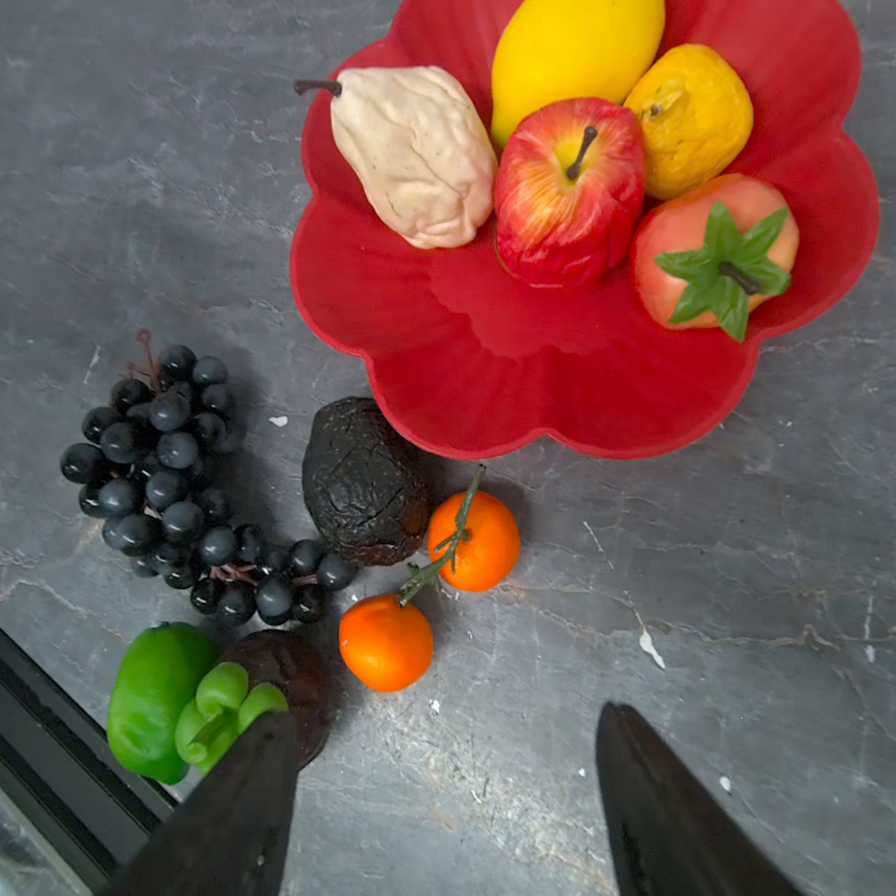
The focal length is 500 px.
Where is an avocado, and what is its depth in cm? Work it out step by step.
Location: (363, 471)
Edge pixels: (367, 398), (367, 564)
Apparent size = 564 - 398 = 166 px
Real size ≈ 7.3 cm
Depth = focal length * real size / apparent size = 500 * 7.3 / 166 = 22.0 cm
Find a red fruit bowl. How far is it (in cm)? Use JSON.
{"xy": [502, 362], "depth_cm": 25.8}
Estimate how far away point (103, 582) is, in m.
0.299
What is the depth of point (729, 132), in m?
0.213
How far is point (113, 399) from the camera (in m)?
0.268
